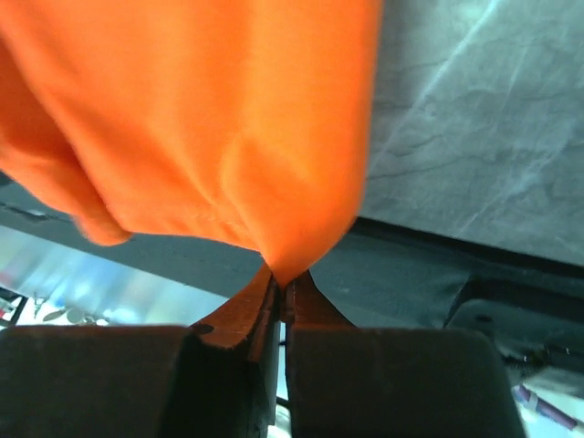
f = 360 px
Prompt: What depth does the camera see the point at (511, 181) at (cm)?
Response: 9.5cm

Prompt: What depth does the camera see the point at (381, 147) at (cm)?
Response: 10.2cm

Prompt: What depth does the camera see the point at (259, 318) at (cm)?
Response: 8.2cm

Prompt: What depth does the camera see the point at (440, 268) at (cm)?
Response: 13.8cm

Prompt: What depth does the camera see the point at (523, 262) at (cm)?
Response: 11.9cm

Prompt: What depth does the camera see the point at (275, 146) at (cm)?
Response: 10.3cm

